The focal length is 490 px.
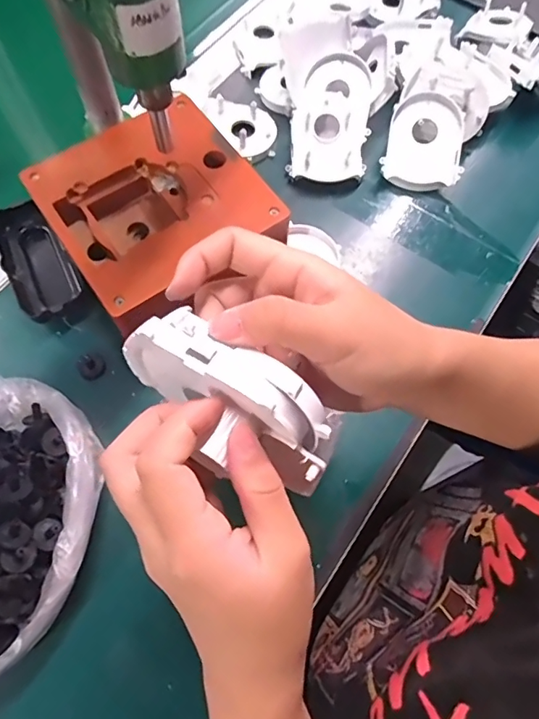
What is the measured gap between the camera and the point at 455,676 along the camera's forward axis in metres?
0.21

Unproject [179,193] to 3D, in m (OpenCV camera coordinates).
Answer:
(-0.070, -0.129, 0.381)

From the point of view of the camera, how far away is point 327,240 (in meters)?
0.41

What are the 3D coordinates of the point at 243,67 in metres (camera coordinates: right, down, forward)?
(-0.027, -0.304, 0.510)

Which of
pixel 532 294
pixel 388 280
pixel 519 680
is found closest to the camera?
pixel 519 680

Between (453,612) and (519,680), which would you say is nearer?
(519,680)

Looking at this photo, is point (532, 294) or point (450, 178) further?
point (532, 294)

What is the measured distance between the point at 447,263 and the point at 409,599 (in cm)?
27.5

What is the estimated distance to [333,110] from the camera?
17.76 inches

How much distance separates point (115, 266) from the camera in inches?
13.82

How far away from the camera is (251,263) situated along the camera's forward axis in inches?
8.80

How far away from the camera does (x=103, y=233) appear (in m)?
0.38

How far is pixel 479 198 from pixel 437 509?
291 millimetres

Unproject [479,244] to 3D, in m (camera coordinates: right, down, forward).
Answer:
(0.188, -0.103, 0.441)

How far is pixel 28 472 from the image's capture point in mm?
322

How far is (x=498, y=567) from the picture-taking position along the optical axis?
23.8 centimetres

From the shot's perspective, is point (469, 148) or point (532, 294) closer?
point (469, 148)

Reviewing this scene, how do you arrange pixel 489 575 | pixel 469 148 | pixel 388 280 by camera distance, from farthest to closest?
1. pixel 469 148
2. pixel 388 280
3. pixel 489 575

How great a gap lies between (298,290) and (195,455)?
83mm

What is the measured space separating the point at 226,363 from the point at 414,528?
0.23 metres

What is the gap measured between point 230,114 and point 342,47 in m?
0.12

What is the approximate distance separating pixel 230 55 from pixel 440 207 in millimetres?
275

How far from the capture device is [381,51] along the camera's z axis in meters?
0.47
